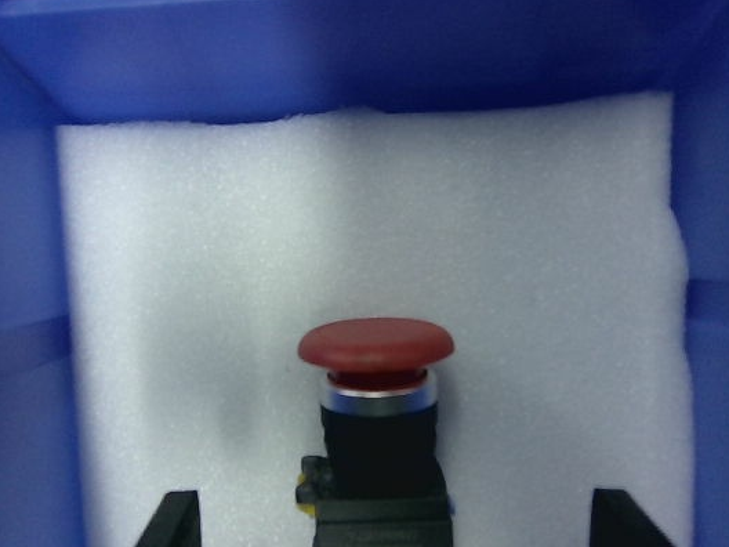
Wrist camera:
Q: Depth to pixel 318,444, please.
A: Somewhere near 18.3 cm.
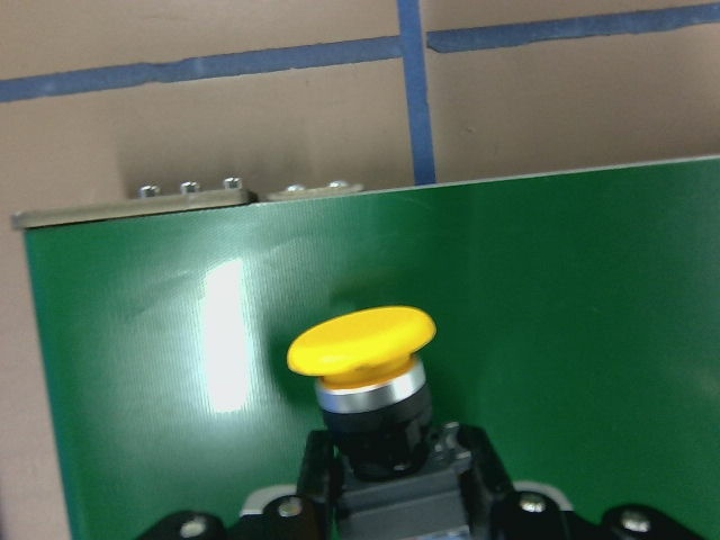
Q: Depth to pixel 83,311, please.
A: Somewhere near 17.5 cm.
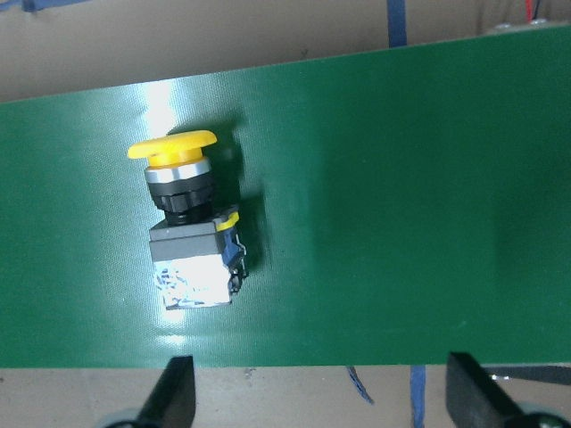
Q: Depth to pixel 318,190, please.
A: Somewhere near 19.9 cm.
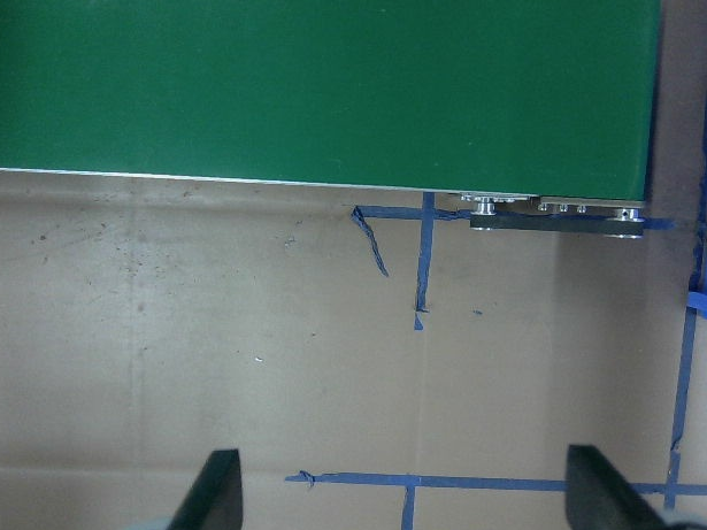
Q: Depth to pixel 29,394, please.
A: Somewhere near 47.6 cm.
